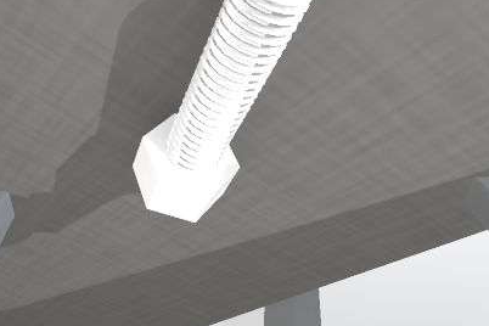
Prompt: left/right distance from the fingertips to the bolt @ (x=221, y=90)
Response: Left by 0.002 metres

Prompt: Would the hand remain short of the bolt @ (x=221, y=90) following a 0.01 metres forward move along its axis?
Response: Yes

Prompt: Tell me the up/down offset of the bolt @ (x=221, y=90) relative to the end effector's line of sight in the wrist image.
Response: Up by 0.011 metres

